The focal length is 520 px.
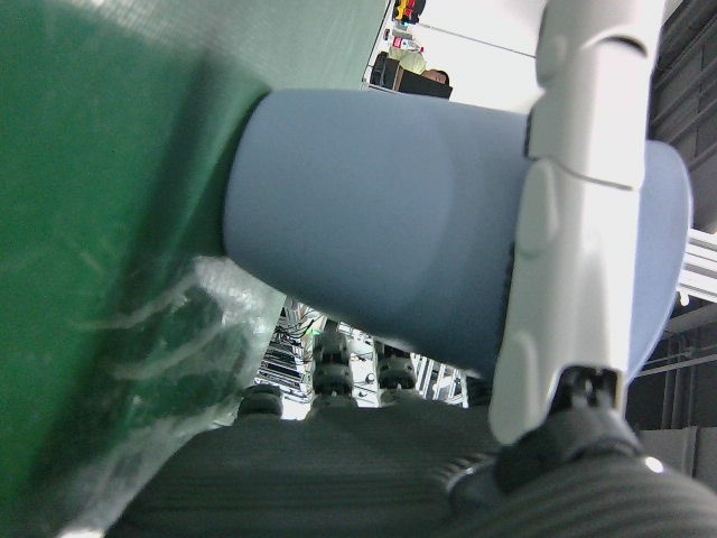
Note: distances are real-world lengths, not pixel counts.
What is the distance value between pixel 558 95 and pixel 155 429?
0.14 meters

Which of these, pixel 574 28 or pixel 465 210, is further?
pixel 465 210

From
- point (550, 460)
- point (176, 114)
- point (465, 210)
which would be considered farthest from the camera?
point (465, 210)

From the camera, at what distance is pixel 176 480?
9.5cm

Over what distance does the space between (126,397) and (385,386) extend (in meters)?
0.10

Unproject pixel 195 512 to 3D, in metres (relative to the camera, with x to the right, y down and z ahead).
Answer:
(-0.028, 0.041, 0.089)

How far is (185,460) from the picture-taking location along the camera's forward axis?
0.10 metres

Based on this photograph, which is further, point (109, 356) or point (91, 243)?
point (109, 356)

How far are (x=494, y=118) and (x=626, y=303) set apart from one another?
6.7cm

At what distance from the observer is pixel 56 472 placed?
0.10 m

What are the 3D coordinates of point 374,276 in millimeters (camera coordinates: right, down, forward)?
(4, 1, 128)

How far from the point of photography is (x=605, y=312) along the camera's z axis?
7.5cm

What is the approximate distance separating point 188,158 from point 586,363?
0.08m

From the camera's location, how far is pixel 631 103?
0.257 ft

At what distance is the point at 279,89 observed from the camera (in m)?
0.15

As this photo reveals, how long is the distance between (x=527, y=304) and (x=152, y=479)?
7.6 cm

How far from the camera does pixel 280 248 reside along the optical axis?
0.441ft

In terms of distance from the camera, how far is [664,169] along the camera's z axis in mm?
116

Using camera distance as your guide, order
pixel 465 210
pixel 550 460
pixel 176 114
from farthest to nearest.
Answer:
pixel 465 210 > pixel 176 114 > pixel 550 460

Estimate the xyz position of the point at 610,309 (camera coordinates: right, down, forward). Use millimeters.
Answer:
(36, 5, 75)

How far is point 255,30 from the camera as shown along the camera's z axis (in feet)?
0.39

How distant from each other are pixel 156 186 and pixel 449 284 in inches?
2.64
